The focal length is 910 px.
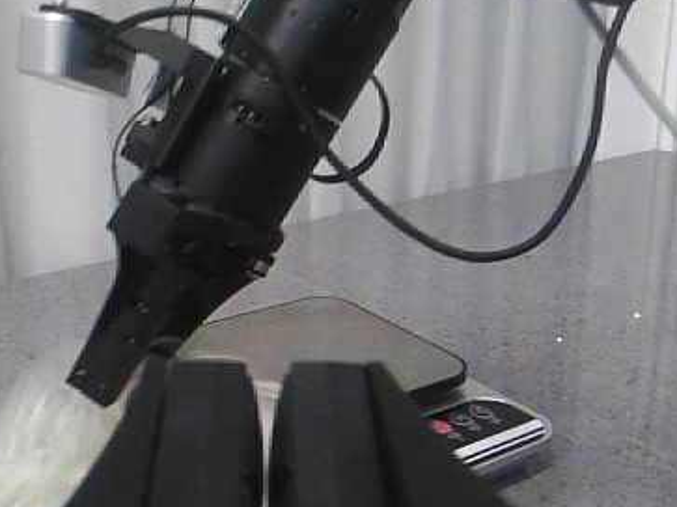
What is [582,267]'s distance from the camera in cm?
79.4

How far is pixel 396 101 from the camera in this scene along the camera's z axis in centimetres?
99.7

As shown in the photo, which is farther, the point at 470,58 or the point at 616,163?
the point at 616,163

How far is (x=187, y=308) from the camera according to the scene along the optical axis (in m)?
0.352

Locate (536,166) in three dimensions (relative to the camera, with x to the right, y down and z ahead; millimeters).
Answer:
(245, -108, 1156)

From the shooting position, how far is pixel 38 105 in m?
0.748

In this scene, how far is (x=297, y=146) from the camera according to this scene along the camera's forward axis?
342 millimetres

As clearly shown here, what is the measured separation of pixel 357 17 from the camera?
34.1 cm

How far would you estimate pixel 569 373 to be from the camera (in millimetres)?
596

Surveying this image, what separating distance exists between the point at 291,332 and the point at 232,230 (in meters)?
0.232

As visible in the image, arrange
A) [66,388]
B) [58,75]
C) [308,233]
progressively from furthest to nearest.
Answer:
[308,233] > [66,388] > [58,75]

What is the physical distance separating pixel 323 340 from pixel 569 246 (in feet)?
1.226

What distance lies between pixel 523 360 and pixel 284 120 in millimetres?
332

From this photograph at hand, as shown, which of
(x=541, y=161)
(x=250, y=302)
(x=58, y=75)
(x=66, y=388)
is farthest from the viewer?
(x=541, y=161)

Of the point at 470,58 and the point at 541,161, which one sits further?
the point at 541,161

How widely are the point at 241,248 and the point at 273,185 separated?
0.088ft

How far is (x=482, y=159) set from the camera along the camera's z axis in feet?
3.597

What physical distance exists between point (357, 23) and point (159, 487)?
27.6 cm

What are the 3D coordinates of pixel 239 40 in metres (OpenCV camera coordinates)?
(-0.037, -0.080, 0.336)

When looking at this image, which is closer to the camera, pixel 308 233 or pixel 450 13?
pixel 308 233

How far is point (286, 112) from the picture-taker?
336 millimetres

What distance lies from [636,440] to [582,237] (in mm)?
383

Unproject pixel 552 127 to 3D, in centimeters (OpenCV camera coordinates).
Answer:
(26.6, -15.8, 116.1)
